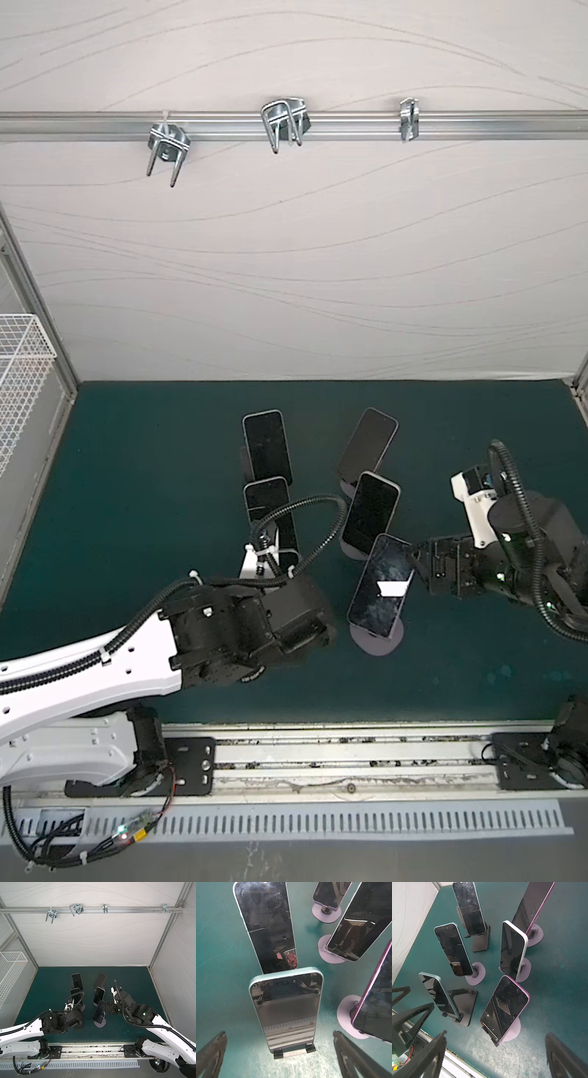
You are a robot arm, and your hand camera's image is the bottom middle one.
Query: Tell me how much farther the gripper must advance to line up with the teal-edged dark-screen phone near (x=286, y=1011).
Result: Roughly 3.1 centimetres ahead of the tips.
